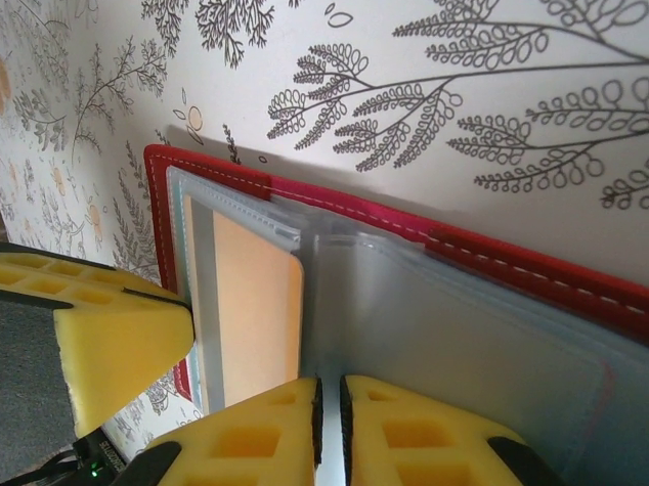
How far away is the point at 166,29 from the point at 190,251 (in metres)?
0.07

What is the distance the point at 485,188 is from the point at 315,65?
45 millimetres

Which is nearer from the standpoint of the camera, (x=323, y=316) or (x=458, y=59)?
(x=458, y=59)

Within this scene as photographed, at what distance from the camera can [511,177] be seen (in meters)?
0.06

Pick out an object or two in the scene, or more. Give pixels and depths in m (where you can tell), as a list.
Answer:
- tan card [258, 304]: 0.099 m
- clear sleeve page [459, 345]

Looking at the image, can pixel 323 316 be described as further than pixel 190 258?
No

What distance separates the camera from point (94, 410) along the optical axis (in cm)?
10.5

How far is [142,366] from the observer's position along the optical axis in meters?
0.12

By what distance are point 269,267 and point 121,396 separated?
0.06 metres

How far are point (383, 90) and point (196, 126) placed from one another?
0.07 m

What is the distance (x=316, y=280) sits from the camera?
0.09 m

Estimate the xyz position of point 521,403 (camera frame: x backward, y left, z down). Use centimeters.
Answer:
(-6.3, -3.1, 2.6)

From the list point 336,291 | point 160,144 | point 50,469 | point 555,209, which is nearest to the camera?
point 555,209

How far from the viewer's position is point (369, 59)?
7.6 centimetres

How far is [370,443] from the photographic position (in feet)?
0.20

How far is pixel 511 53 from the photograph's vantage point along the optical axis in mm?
59

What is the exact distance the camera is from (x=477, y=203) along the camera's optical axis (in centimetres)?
6.8

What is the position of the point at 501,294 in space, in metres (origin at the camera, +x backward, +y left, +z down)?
(-0.063, -0.028, 0.008)
